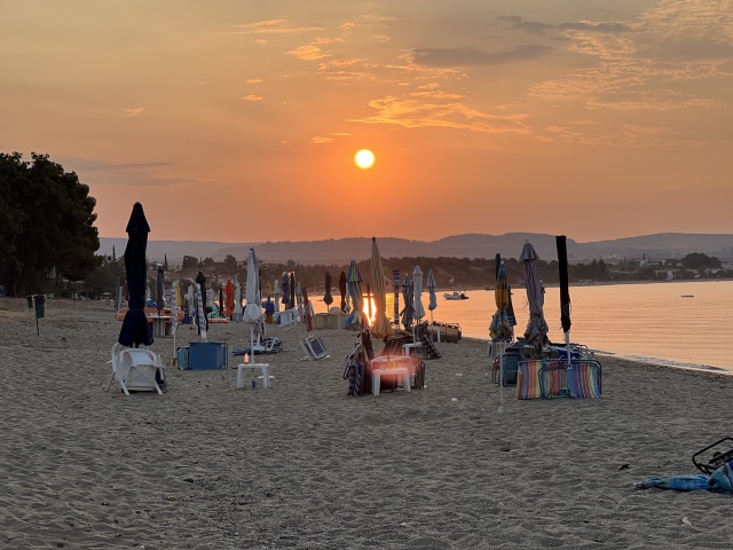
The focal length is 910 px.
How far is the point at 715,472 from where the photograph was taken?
8.05 m

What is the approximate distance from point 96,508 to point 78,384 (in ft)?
28.7

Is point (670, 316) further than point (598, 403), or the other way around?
point (670, 316)

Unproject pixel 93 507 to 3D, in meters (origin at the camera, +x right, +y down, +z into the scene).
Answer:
(-2.28, 1.93, 7.60)

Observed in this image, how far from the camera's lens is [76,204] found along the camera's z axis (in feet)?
208

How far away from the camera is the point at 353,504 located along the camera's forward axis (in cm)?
817

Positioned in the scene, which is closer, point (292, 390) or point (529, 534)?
point (529, 534)

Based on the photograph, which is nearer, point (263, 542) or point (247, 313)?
point (263, 542)

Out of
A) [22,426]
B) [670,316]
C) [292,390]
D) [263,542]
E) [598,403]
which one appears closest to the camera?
[263,542]

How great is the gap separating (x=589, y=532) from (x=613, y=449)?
337 cm

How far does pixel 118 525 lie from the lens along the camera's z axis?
23.5 ft

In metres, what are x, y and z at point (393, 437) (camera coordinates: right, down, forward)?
(0.34, 2.08, 11.67)

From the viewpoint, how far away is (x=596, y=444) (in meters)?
10.6

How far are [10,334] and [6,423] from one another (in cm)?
1828

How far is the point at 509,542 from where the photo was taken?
6859mm

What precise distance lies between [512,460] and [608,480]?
1437mm

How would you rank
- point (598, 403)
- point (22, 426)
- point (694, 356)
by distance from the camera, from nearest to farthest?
1. point (22, 426)
2. point (598, 403)
3. point (694, 356)

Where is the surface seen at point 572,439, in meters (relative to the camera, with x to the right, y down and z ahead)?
(2.47, 1.98, 10.96)

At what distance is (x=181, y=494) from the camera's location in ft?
27.5

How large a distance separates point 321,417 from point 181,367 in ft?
27.0

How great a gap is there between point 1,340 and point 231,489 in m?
18.6

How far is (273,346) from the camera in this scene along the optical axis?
1029 inches

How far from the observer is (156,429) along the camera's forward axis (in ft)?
38.7
